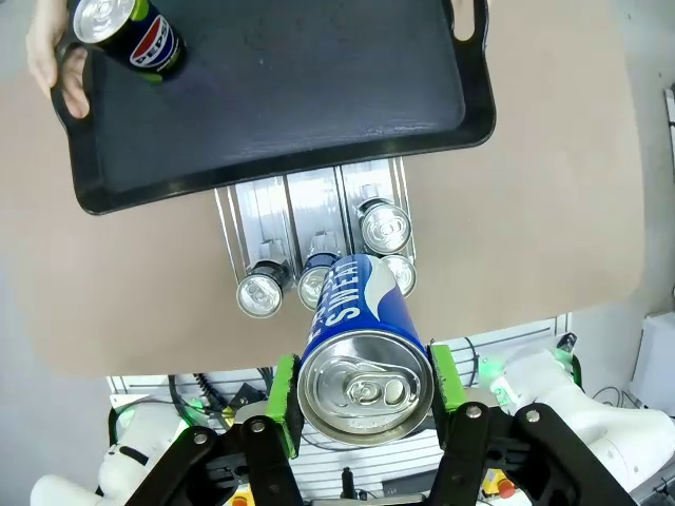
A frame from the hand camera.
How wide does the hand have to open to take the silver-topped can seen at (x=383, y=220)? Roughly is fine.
Approximately 51 millimeters

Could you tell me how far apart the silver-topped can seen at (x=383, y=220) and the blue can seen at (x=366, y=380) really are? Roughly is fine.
Approximately 269 millimeters

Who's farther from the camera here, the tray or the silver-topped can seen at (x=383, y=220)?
The silver-topped can

